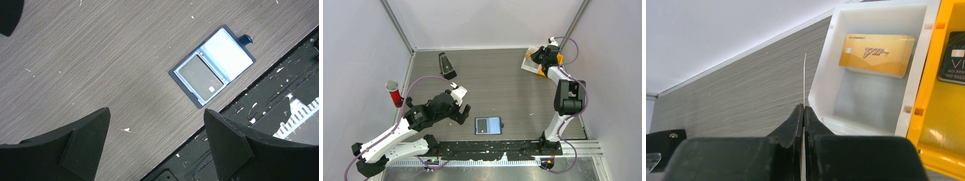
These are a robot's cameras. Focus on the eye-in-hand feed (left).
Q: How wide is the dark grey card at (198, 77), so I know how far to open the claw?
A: ~5.1 cm.
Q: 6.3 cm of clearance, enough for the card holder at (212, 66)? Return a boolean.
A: False
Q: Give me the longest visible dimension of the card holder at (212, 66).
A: ~16.9 cm.
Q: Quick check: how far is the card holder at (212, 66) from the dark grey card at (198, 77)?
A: ~3.8 cm.
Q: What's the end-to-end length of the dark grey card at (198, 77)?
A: ~8.4 cm.
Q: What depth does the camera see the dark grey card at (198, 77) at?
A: ~33.5 cm.
